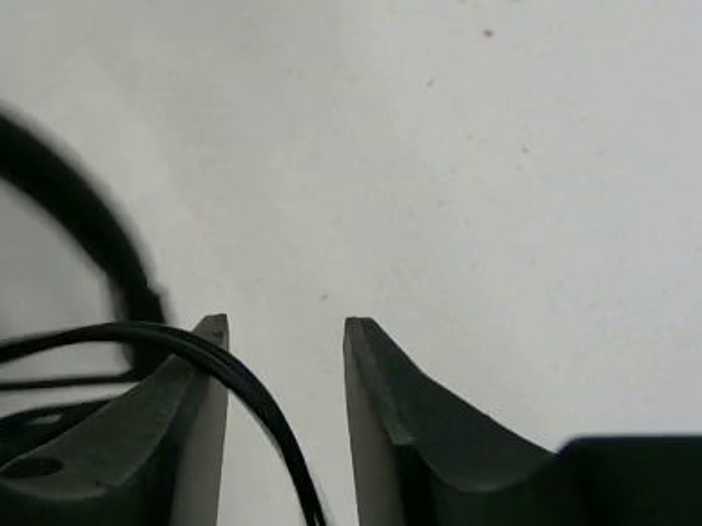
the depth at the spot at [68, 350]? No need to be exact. 33 cm
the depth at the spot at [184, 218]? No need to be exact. 34 cm
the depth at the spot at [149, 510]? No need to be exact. 6 cm
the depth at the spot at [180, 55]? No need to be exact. 33 cm
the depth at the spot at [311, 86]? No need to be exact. 36 cm
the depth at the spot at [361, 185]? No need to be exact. 38 cm
